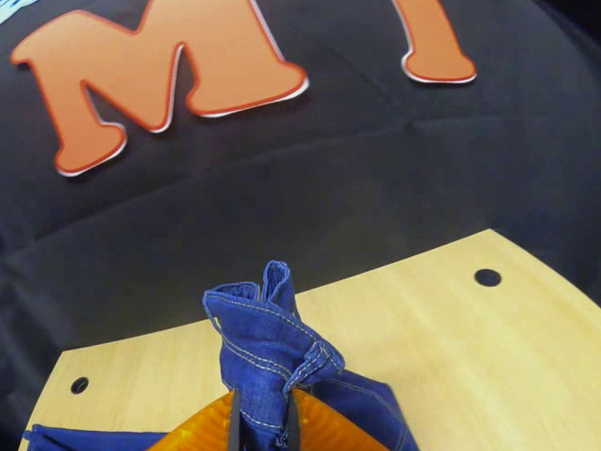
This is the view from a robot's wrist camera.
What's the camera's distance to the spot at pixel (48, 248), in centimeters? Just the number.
38.3
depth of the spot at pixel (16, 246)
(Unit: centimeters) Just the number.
35.9
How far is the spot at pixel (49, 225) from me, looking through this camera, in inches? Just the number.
14.3
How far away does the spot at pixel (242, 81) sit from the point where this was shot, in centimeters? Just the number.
34.1
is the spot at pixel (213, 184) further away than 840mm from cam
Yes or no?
no
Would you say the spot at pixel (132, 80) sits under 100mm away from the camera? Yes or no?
no
